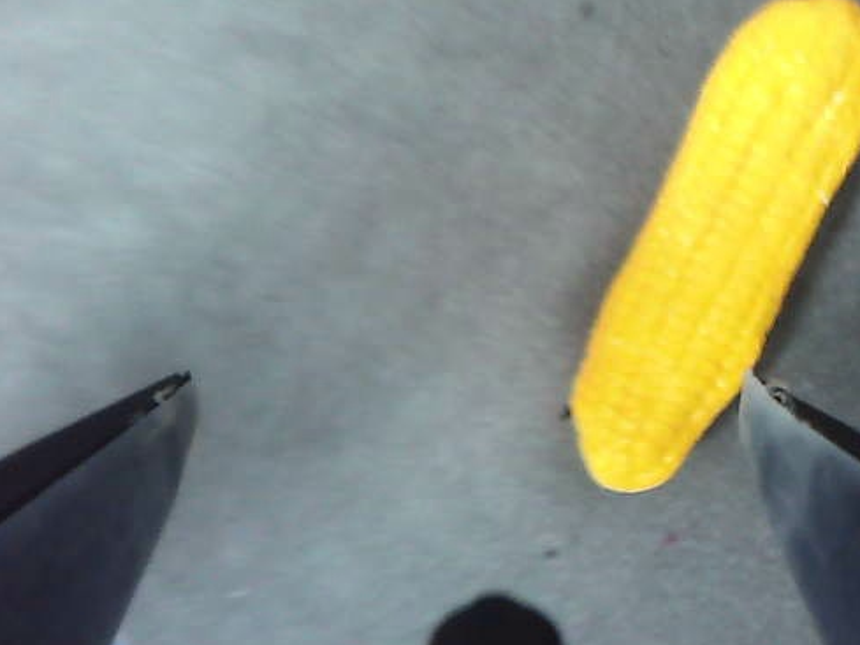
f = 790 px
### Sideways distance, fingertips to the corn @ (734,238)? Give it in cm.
Right: 6 cm

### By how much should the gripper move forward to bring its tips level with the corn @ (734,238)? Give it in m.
0.06 m

